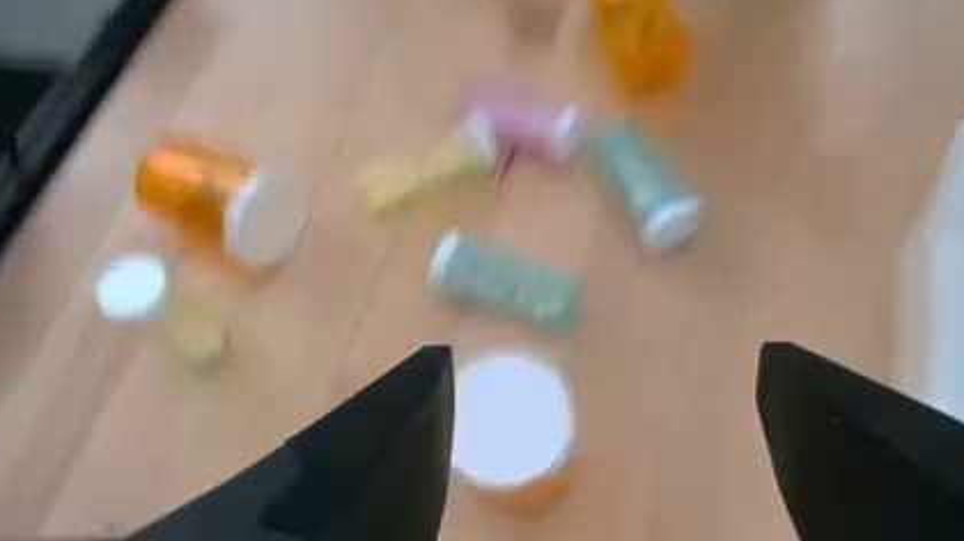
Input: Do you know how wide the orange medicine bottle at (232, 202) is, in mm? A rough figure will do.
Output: 44 millimetres
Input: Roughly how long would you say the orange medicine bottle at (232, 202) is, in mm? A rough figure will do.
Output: 78 millimetres
